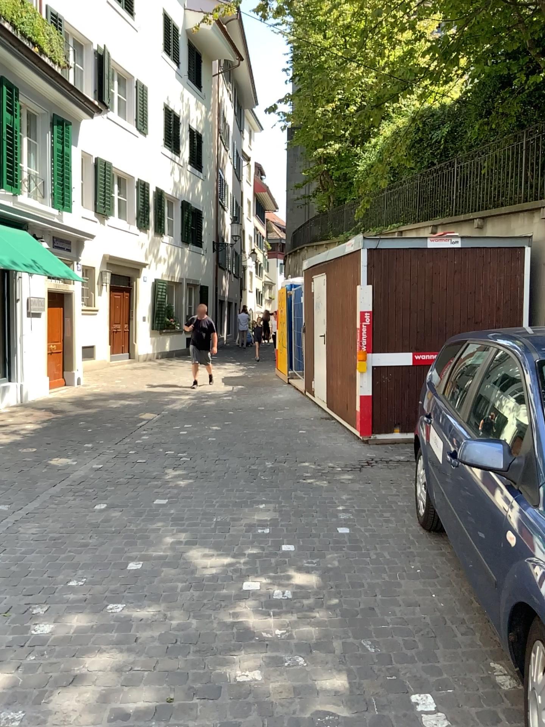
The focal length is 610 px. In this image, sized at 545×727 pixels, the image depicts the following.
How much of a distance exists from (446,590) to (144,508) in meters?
2.47

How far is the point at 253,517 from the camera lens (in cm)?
466

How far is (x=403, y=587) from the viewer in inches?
137

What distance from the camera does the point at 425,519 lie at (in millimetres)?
4348

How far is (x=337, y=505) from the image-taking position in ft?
16.1

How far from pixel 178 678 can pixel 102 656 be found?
429mm

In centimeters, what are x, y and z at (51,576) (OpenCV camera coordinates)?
(-135, 131, 369)

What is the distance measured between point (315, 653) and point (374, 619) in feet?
1.48

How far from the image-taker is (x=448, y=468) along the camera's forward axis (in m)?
3.14

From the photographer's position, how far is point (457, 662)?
8.90 ft

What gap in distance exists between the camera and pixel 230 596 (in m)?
3.40

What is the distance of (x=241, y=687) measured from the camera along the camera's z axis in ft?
8.34

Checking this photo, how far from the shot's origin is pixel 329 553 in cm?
398

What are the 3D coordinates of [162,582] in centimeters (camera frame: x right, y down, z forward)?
(-66, 130, 359)

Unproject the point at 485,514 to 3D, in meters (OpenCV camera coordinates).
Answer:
(0.87, 0.62, 2.48)
